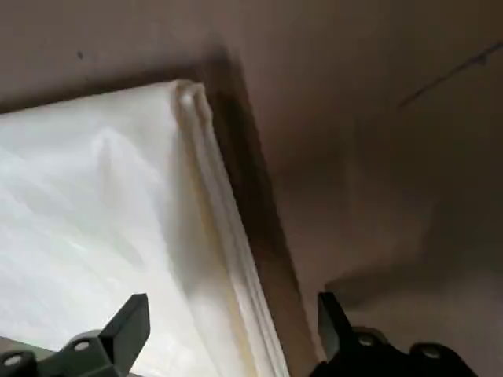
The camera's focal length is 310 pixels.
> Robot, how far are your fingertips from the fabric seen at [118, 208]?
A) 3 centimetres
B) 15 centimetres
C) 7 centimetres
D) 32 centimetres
C
